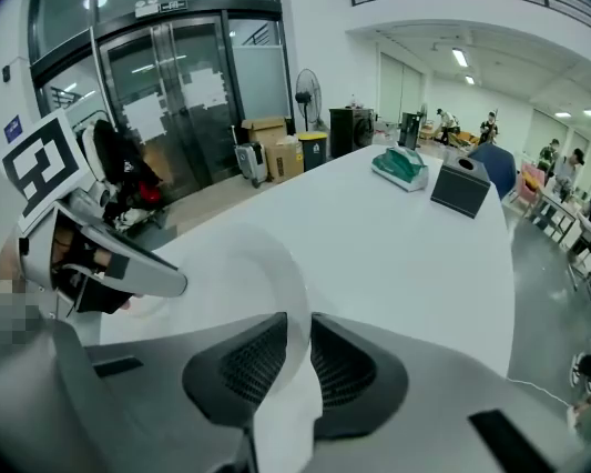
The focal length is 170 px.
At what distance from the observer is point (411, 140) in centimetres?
363.2

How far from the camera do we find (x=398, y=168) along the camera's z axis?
40.2cm

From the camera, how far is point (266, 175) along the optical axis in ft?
7.00

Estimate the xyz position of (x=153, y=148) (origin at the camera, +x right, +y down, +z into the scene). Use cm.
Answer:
(-187.1, -113.7, 165.6)

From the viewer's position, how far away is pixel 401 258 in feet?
0.82

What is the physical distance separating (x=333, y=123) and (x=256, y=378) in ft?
10.07

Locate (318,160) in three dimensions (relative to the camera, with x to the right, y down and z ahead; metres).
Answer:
(0.331, -1.092, 2.253)

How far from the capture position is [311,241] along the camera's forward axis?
30.2 centimetres

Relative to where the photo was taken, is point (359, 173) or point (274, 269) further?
point (359, 173)

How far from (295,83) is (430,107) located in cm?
509.8

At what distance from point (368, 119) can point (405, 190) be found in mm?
2827

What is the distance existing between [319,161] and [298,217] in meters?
2.21

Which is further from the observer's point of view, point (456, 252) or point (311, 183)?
point (311, 183)

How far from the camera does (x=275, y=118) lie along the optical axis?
6.626 ft

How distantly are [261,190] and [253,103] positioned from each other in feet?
4.79

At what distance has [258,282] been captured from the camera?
13.2cm

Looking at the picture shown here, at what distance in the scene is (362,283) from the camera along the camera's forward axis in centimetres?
22.8

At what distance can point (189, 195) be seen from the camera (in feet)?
7.36

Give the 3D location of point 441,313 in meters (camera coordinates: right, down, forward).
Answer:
(0.198, 0.107, 0.172)

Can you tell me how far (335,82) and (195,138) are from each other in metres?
2.46

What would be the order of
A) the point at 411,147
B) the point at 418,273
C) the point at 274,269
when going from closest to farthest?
the point at 274,269
the point at 418,273
the point at 411,147

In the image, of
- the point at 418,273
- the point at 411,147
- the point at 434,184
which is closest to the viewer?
the point at 418,273

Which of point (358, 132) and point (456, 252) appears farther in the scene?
point (358, 132)
